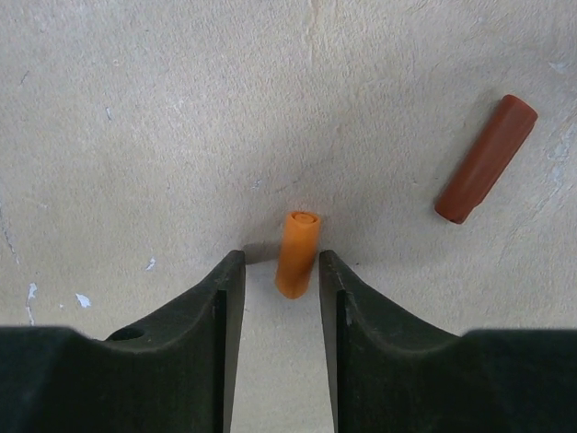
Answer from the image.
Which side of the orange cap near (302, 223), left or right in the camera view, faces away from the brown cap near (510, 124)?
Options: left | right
left
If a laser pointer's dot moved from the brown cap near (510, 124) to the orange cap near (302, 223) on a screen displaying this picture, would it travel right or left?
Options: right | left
left
